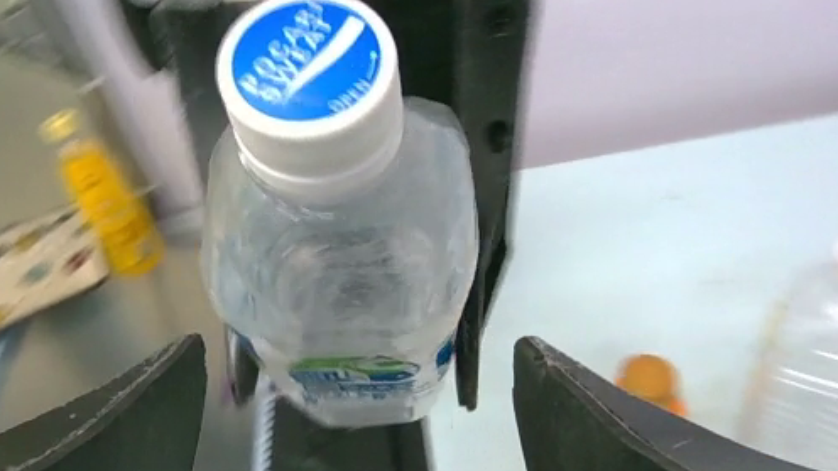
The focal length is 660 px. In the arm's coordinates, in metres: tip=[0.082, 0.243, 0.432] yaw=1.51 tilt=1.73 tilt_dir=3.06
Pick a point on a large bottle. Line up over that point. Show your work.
Large bottle: pixel (340, 237)
Where the gripper would land: (358, 345)
Error right in the image ≈ 0.001 m
Error up in the image ≈ 0.004 m
Image right, in the arm's axes = (cos(yaw), sin(yaw)) = (cos(1.51), sin(1.51)) = (0.061, 0.998)
Image up, in the arm's axes = (-sin(yaw), cos(yaw)) = (-0.998, 0.061)
Move = error right × image right + error up × image up = 0.001 × (0.061, 0.998) + 0.004 × (-0.998, 0.061) = (-0.004, 0.001) m
New position = tip + move = (0.082, 0.243) + (-0.004, 0.001) = (0.078, 0.244) m
Length of the move = √((-0.004)² + 0.001²) = 0.004 m
Lined up to begin with (within 0.02 m)? 0.004 < 0.02, so yes
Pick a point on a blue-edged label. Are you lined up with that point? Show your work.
Blue-edged label: pixel (310, 56)
Where the gripper would land: (358, 345)
Error right in the image ≈ 0.004 m
Error up in the image ≈ 0.002 m
Image right, in the arm's axes = (cos(yaw), sin(yaw)) = (cos(1.51), sin(1.51)) = (0.061, 0.998)
Image up, in the arm's axes = (-sin(yaw), cos(yaw)) = (-0.998, 0.061)
Move = error right × image right + error up × image up = 0.004 × (0.061, 0.998) + 0.002 × (-0.998, 0.061) = (-0.002, 0.004) m
New position = tip + move = (0.082, 0.243) + (-0.002, 0.004) = (0.080, 0.247) m
Length of the move = √((-0.002)² + 0.004²) = 0.004 m
Lined up (within 0.02 m)? 0.004 < 0.02, so yes
